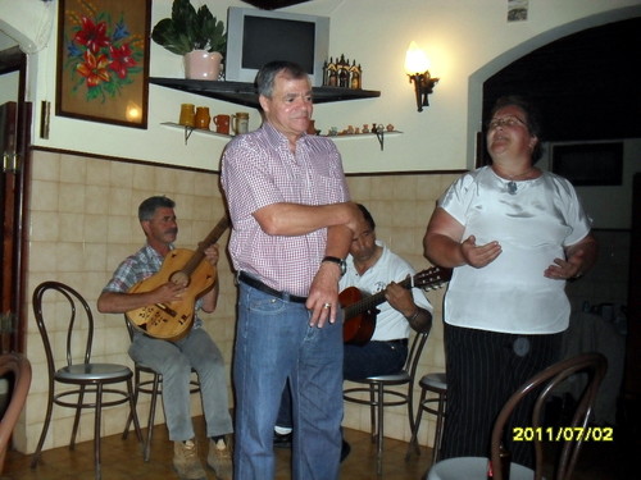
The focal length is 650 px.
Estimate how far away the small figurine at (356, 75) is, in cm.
383.8
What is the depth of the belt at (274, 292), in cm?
220.0
